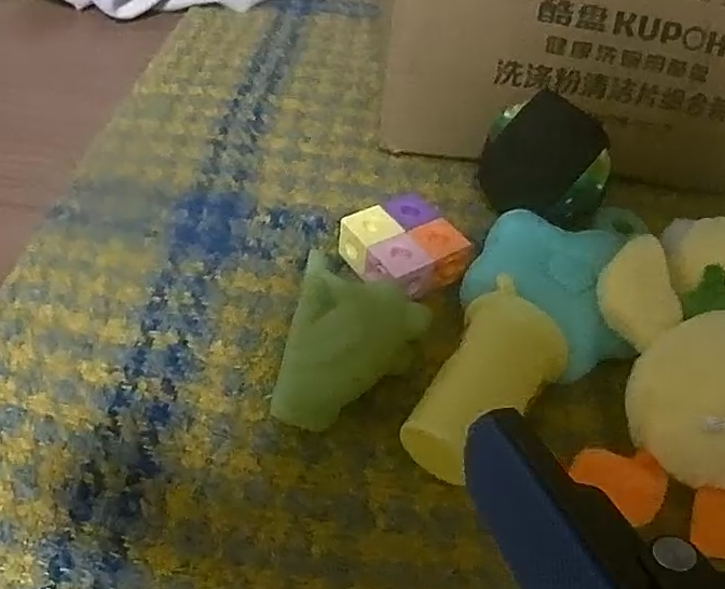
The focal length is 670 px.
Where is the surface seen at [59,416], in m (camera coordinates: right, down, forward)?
(-0.105, 0.046, 0.217)

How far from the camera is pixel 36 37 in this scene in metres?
0.435

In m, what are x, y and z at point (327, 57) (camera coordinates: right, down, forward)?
(-0.019, -0.154, 0.418)

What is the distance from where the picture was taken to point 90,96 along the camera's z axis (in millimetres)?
374

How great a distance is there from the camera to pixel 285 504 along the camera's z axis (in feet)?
0.678

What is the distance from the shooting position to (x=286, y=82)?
39.1 cm

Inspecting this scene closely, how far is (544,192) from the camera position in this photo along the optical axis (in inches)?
10.92

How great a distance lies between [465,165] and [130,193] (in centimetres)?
17.3

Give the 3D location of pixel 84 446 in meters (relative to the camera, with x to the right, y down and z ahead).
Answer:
(-0.093, 0.054, 0.211)

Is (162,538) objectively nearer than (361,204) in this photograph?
Yes

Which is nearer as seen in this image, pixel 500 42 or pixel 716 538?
pixel 716 538

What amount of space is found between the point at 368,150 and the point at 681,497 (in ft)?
0.752

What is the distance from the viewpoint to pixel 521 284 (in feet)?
0.822

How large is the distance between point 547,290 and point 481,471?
15.0 centimetres

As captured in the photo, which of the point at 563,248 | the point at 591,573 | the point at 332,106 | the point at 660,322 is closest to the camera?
the point at 591,573

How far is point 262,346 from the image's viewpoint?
0.250 m

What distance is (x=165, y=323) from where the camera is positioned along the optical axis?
0.829ft

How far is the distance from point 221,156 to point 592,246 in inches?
7.44

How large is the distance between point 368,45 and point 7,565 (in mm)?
382

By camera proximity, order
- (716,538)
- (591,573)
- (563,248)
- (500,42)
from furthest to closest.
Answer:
1. (500,42)
2. (563,248)
3. (716,538)
4. (591,573)

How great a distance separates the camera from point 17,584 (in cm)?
17.2

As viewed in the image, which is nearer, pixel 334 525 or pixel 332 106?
pixel 334 525

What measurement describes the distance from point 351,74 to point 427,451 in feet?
0.886
